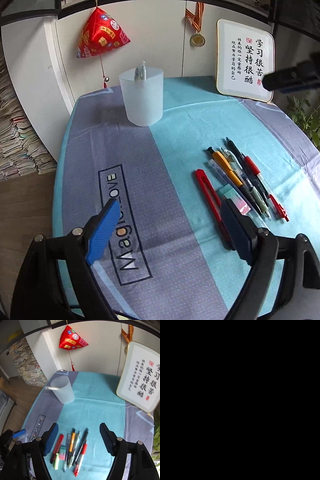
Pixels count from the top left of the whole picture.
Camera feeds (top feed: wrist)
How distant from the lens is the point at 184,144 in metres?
0.248

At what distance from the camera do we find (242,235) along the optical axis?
2.65 inches

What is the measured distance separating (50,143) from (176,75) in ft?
2.383

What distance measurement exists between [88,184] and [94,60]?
0.543 meters

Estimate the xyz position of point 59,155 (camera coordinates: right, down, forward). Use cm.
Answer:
(-19.0, -0.7, 23.9)

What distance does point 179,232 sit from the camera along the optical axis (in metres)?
0.160

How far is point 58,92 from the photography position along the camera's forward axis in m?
0.475

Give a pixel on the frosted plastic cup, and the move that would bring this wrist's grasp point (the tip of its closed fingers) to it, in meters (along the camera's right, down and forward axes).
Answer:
(143, 97), offset (-0.040, -0.139, 0.106)

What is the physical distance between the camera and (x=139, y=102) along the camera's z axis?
0.244 m

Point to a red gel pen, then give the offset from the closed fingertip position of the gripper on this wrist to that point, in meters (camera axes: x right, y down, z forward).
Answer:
(252, 165), offset (0.134, -0.028, 0.075)

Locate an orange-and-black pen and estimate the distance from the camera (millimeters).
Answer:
(228, 169), 204 millimeters

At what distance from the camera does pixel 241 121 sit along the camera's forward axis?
28.8cm

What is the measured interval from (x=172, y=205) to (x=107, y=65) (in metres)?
0.604

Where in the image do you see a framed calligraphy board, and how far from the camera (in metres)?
[245,60], 0.301 metres

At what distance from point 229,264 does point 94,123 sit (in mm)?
332

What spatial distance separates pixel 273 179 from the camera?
197 mm

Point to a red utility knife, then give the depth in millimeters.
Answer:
[208,194], 185 millimeters

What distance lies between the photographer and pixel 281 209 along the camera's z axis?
6.04 inches

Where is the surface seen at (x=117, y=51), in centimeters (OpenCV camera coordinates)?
(-17.9, -43.2, 47.5)

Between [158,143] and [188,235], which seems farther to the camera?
[158,143]

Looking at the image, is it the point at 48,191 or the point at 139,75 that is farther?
the point at 48,191

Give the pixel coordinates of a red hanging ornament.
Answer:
[101, 36]
